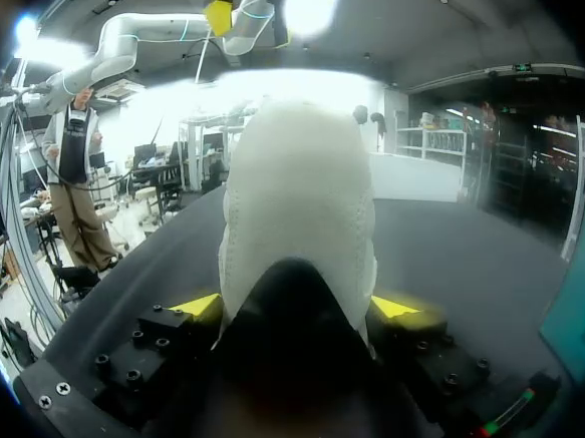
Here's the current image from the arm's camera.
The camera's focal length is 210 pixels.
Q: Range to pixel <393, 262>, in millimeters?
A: Along the camera's viewing axis, pixel <393, 262> is 192 millimeters out.
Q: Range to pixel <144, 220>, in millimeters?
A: Along the camera's viewing axis, pixel <144, 220> is 2475 millimeters out.
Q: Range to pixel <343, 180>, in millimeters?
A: Along the camera's viewing axis, pixel <343, 180> is 72 millimeters out.
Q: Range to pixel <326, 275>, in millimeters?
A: Along the camera's viewing axis, pixel <326, 275> is 72 millimeters out.
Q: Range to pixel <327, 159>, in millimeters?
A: Along the camera's viewing axis, pixel <327, 159> is 70 millimeters out.
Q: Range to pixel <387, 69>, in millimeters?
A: Along the camera's viewing axis, pixel <387, 69> is 3909 millimeters out.
